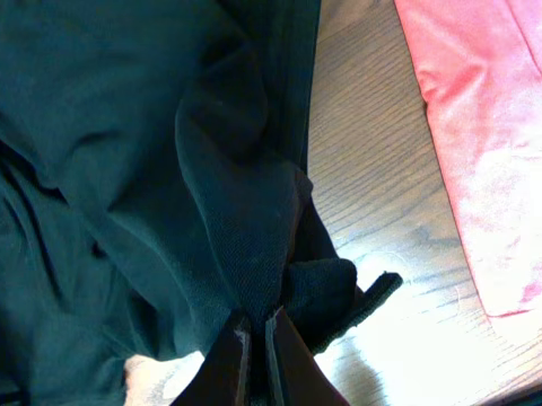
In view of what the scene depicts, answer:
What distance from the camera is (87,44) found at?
0.979 ft

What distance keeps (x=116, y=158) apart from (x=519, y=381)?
433mm

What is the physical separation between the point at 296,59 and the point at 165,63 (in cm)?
10.8

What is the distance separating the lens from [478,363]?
36.1cm

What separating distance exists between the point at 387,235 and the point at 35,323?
349mm

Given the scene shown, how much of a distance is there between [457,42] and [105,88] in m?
0.289

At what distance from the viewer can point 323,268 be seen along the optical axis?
5.35 inches

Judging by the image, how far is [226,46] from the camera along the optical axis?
295 mm

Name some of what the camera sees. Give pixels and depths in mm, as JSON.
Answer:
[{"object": "red T-shirt", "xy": [508, 134], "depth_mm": 306}]

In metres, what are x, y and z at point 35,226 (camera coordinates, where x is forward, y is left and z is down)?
(0.329, 0.219, 0.022)

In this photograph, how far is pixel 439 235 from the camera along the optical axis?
331 mm

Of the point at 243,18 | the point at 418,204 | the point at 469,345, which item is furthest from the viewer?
the point at 469,345

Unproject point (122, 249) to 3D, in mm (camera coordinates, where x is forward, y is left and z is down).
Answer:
(317, 131, 41)

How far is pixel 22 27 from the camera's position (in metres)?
0.295

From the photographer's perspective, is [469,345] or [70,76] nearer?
[70,76]

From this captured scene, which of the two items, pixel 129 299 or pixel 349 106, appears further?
pixel 129 299

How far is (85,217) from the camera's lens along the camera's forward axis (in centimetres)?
31.8

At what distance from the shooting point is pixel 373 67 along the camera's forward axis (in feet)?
0.985
